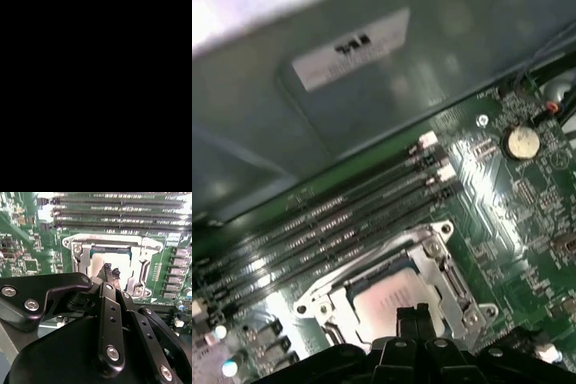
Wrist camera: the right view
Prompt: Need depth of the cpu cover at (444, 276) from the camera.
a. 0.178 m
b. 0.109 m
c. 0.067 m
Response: a

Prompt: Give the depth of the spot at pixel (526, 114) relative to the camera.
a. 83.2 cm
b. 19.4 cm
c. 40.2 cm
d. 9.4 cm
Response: b

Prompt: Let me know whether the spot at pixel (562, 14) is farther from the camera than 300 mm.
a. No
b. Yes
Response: a

